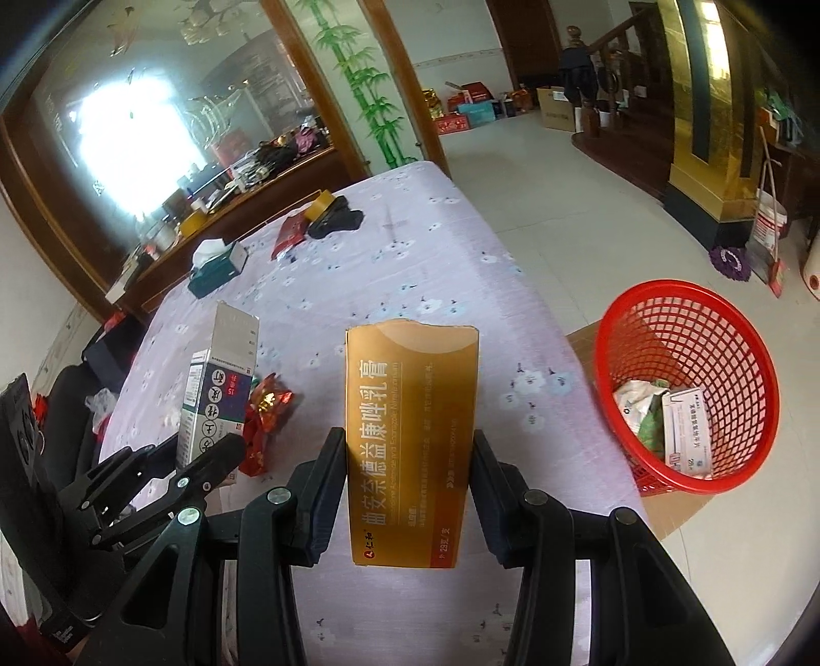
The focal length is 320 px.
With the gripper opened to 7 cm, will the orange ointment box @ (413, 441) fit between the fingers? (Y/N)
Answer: Y
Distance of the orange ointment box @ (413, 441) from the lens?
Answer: ~0.102 m
